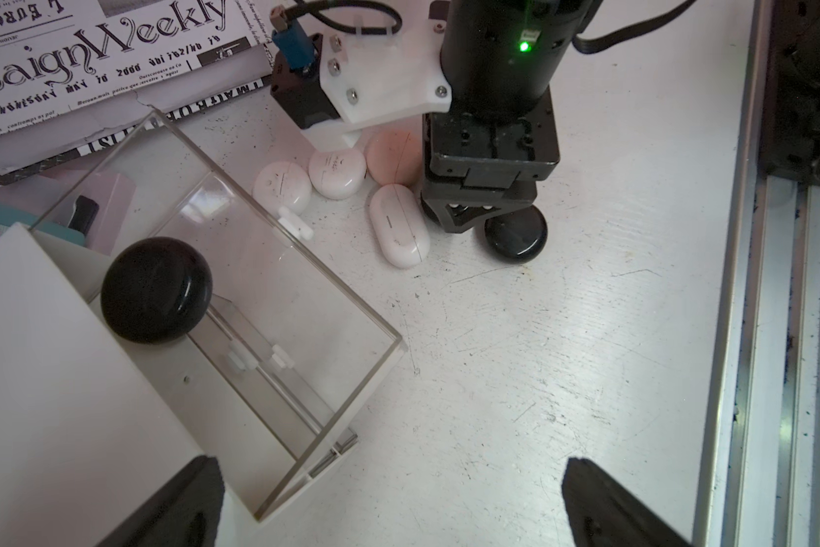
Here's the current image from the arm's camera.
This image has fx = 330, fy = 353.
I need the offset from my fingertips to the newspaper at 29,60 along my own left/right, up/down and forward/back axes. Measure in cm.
28.9 cm left / 12.1 cm up / 23.8 cm forward.
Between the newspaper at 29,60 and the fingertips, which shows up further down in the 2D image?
The fingertips.
